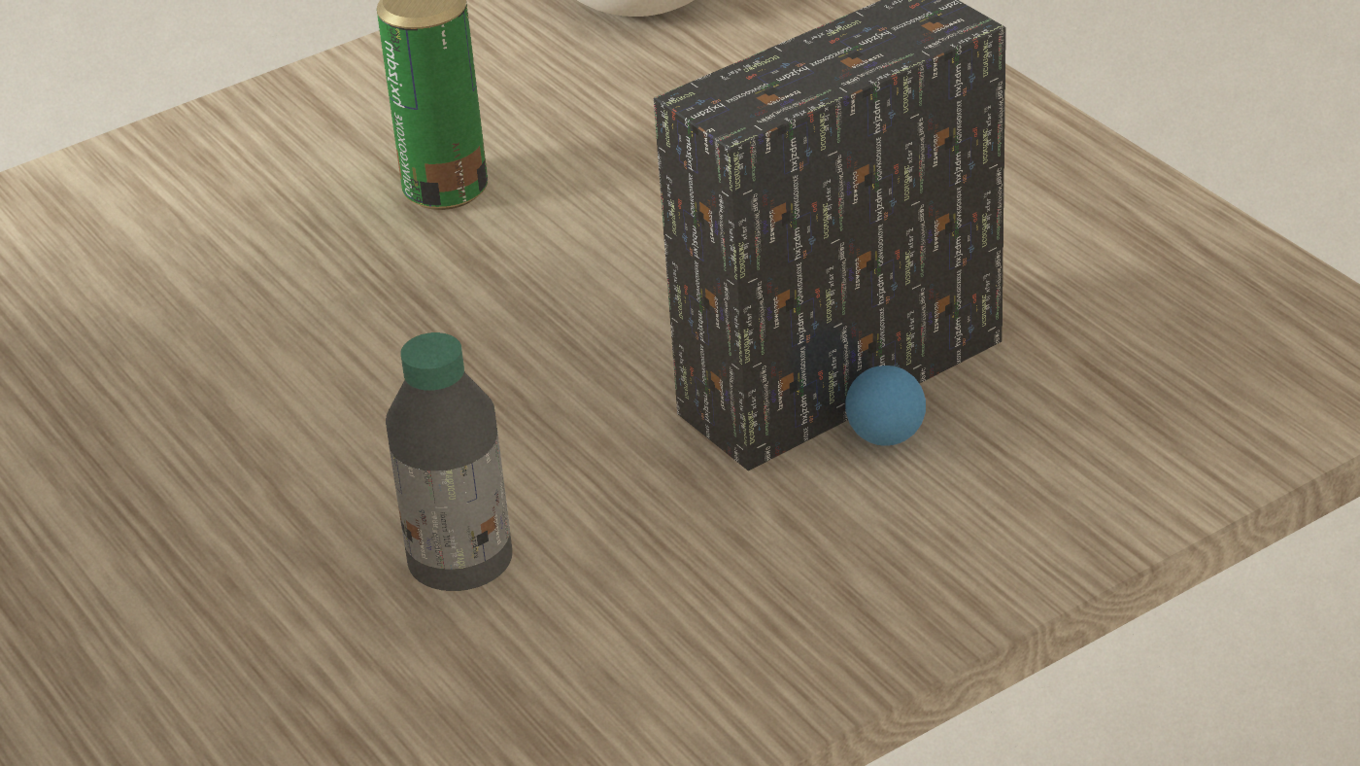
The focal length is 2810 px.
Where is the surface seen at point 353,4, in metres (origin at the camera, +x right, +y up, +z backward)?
(-0.397, 0.460, -3.416)

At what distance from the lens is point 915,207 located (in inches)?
58.11

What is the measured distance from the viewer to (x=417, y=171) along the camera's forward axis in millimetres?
1697

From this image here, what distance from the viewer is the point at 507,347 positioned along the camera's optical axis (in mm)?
1598

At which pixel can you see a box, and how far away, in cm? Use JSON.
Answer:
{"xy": [833, 218], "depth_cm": 144.1}

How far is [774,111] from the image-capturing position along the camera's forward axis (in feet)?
4.59

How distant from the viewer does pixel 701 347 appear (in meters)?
1.48

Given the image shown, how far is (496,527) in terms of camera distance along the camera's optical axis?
142.4cm

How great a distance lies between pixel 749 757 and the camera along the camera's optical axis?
1.33 m

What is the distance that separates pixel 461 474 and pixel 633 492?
13.0cm

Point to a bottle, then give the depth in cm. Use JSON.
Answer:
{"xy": [447, 470], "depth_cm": 138.6}

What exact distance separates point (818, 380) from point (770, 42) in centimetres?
42.1

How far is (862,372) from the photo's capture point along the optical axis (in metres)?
1.51

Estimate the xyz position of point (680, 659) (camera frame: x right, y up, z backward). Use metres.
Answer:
(0.000, -0.136, -1.383)

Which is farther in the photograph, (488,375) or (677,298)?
(488,375)

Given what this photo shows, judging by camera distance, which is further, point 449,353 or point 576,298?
point 576,298

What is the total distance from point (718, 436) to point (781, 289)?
0.346 feet

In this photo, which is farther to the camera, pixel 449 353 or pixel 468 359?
pixel 468 359

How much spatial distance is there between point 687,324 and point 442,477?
0.570 feet
